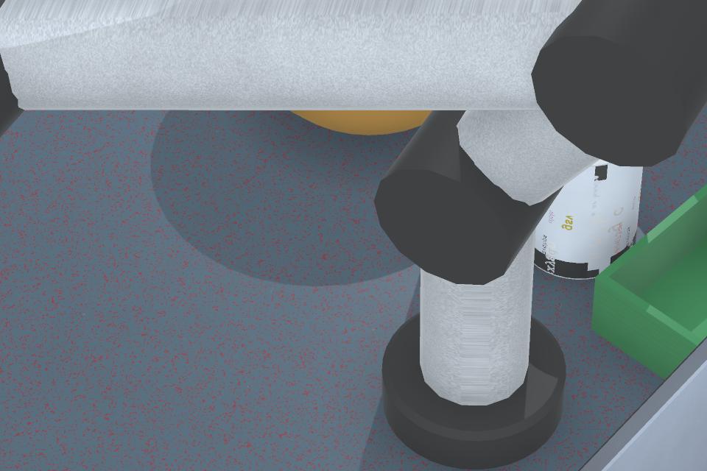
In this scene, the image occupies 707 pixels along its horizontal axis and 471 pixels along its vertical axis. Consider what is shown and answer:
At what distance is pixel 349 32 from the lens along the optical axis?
1.346 metres

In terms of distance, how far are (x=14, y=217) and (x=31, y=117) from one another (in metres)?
0.090

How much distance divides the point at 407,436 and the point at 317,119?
0.243 meters

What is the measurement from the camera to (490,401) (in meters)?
1.557

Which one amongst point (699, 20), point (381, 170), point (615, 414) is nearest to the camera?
point (699, 20)

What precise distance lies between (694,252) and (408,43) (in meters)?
0.405

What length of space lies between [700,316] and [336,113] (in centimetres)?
26.0

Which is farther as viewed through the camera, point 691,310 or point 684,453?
point 691,310

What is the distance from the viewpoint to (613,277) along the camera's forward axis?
5.290ft

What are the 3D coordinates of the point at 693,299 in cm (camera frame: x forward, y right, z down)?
(165.3, 20.9, 4.0)

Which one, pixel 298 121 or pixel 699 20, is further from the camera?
pixel 298 121

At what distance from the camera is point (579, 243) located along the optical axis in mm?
1640

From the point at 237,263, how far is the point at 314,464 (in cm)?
16.7

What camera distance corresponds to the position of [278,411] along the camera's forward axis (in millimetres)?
1602

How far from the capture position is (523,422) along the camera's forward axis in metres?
1.550

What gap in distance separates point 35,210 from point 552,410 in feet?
1.225

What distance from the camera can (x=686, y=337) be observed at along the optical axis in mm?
1574

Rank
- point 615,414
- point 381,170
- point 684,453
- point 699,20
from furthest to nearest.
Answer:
point 381,170 > point 615,414 > point 699,20 > point 684,453

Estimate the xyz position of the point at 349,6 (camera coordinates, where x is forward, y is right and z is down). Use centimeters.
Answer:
(135.3, -0.2, -11.5)

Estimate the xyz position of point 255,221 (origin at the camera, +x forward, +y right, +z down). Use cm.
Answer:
(170.7, -6.3, -0.9)

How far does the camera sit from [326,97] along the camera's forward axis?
1.365m

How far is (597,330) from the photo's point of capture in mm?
1637

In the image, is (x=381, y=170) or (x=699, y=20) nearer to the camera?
(x=699, y=20)
